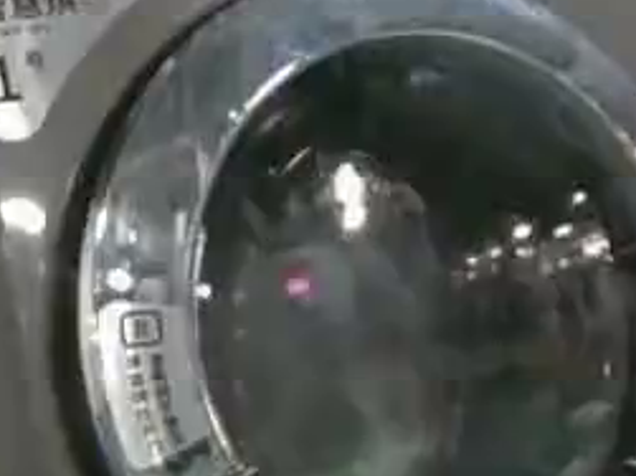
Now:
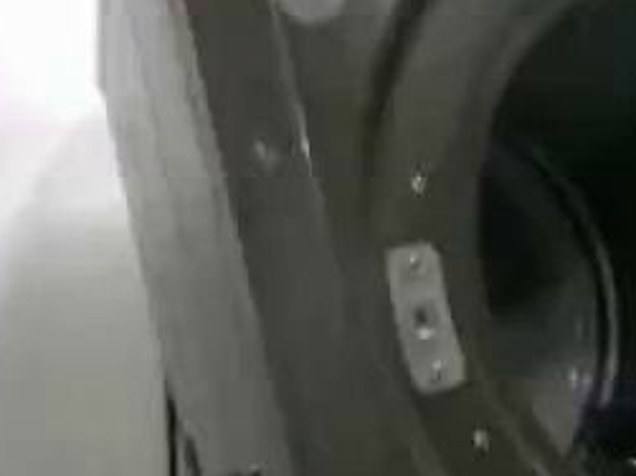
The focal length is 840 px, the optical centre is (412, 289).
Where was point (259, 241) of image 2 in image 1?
out of view
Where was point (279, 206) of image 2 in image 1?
out of view
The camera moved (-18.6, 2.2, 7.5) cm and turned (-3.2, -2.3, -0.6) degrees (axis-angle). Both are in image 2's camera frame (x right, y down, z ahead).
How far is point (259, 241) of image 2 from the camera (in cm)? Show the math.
Match in image 1: out of view, so can't triangulate
Depth: about 49.7 cm
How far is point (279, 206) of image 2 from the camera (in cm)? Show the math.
Match in image 1: out of view, so can't triangulate
Depth: about 49.4 cm
